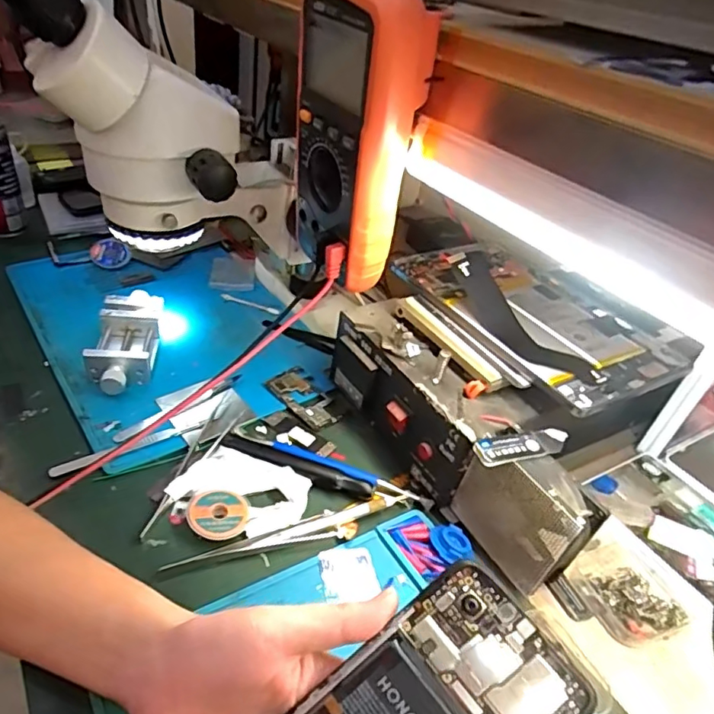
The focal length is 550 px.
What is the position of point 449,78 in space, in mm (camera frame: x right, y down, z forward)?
(52, -162, 338)

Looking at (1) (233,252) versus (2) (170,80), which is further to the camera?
(1) (233,252)

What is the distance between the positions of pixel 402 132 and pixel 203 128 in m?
0.151

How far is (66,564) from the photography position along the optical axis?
0.286 meters

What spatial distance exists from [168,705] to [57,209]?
66.9 cm

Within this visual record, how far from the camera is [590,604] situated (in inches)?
15.42

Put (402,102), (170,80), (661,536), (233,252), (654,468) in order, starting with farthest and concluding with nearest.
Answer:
(233,252), (654,468), (661,536), (170,80), (402,102)

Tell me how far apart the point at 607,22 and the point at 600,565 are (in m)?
0.341

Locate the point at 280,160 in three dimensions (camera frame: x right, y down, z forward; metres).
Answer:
(-0.077, -0.192, 0.541)

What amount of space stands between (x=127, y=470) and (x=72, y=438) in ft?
0.186

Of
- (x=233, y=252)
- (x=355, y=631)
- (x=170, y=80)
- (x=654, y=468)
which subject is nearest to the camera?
(x=355, y=631)

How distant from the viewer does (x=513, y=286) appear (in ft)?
1.635

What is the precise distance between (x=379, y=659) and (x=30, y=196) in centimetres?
79.1

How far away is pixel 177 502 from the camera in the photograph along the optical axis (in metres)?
0.390

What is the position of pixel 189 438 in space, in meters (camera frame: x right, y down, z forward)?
(-0.141, 0.068, 0.443)

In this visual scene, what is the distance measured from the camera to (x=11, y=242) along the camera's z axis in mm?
642

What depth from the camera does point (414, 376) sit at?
16.57 inches

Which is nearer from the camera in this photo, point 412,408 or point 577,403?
point 577,403

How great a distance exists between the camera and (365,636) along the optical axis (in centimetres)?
24.8

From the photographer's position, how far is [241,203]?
48.3 centimetres

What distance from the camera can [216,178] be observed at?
0.412m

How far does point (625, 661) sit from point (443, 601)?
7.34 inches

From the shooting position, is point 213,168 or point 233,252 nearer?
point 213,168
